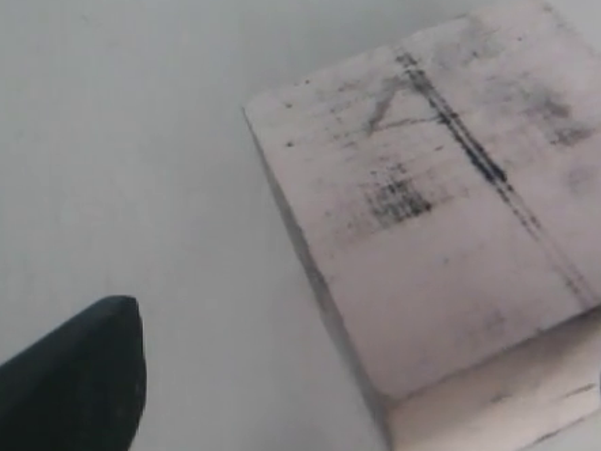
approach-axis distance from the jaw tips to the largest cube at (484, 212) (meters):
0.01
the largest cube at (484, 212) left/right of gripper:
right
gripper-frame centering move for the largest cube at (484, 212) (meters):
right by 0.02, up by 0.02
